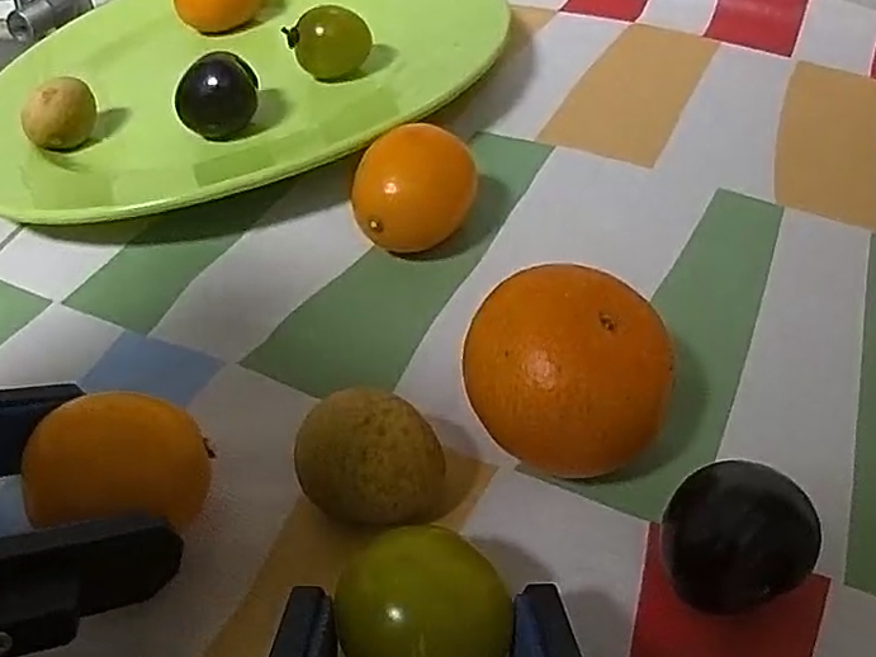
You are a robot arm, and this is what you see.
[request] Which direction, left or right, must x grow across the image so that the green fruit seen at (421, 611) gets a smaller x than the small orange seen at (569, 354)?
[reply] right
[request] If every pixel's x is replaced by the image width minus x, which side of the small orange seen at (569, 354) does the pale little fruit seen at (372, 463) land on, left or right?
[reply] right
